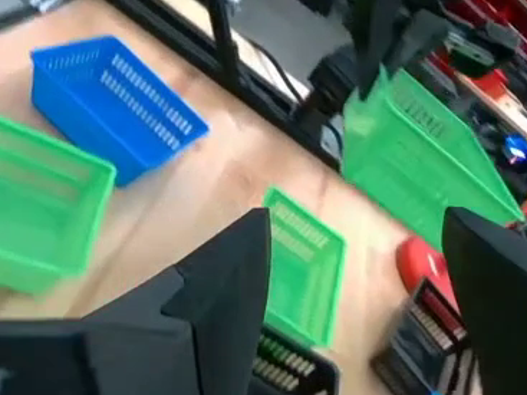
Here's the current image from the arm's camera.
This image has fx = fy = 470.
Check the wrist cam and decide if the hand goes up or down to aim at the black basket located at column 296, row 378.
down
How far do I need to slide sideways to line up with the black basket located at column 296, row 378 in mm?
left: 25 mm
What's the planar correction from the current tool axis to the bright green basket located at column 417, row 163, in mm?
right: 56 mm, down: 59 mm
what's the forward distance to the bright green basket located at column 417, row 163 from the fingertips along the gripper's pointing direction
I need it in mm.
178 mm
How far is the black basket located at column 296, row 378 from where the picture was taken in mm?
406 mm
